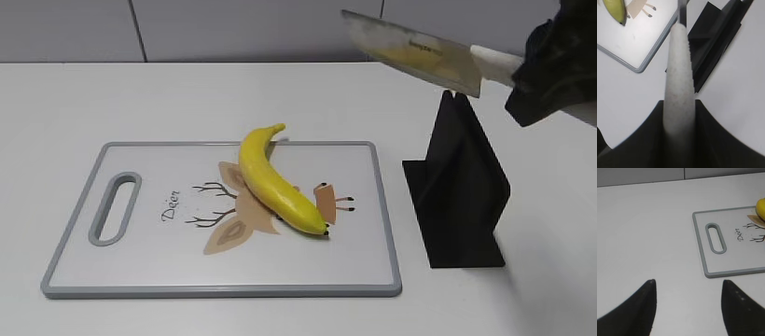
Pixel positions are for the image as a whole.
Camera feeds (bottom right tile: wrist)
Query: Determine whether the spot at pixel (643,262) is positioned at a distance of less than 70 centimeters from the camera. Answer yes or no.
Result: Yes
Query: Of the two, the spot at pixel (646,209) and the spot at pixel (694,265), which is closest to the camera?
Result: spot at pixel (694,265)
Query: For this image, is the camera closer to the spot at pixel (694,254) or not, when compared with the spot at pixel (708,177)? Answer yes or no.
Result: Yes
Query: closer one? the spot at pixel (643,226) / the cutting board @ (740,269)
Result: cutting board @ (740,269)
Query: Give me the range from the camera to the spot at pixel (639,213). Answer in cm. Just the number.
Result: 53.9
